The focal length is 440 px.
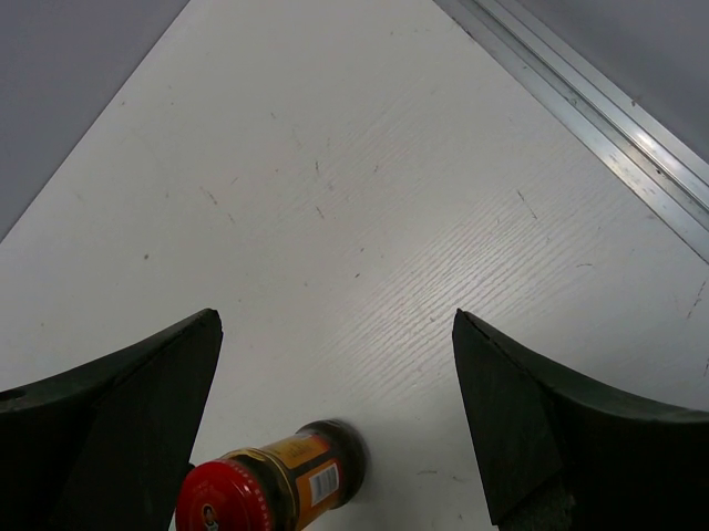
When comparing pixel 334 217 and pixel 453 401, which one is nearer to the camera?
pixel 453 401

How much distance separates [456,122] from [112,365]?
1.019 feet

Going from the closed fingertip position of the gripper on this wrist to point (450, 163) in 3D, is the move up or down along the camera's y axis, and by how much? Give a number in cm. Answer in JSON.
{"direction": "up", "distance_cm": 10.2}

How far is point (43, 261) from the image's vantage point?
57.4 cm

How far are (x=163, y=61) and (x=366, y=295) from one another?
38.7 centimetres

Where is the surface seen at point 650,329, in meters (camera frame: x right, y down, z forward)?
(0.185, 0.036, 0.268)

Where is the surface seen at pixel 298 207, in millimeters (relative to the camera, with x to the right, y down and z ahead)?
(-51, -59, 398)

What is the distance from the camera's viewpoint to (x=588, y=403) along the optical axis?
0.07 meters

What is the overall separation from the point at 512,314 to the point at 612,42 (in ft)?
0.66

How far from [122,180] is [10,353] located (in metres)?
0.30

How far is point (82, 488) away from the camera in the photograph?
0.245 feet

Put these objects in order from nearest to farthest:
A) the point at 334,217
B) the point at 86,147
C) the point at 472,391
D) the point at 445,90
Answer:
the point at 472,391 < the point at 445,90 < the point at 334,217 < the point at 86,147

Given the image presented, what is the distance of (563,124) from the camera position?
0.31 m

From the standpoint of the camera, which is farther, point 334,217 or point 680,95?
point 334,217

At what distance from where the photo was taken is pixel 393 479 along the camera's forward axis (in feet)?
1.09

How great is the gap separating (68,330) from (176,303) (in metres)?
0.19

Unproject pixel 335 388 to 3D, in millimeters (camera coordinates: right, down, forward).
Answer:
(-16, 98, 362)

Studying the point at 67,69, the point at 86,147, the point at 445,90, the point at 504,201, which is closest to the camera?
the point at 504,201

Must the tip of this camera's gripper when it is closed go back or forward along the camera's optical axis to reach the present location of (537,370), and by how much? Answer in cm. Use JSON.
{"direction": "back", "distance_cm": 5.7}

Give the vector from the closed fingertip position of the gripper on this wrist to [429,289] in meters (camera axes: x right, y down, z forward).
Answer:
(0.064, -0.003, 0.185)

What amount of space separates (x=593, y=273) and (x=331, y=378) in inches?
8.40

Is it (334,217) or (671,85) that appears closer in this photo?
(671,85)

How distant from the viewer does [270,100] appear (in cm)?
42.7

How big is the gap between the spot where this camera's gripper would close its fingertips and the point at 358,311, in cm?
21.2

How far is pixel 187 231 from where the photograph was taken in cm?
45.9

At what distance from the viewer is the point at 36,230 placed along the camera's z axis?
0.59 metres

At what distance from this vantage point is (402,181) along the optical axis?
0.35m
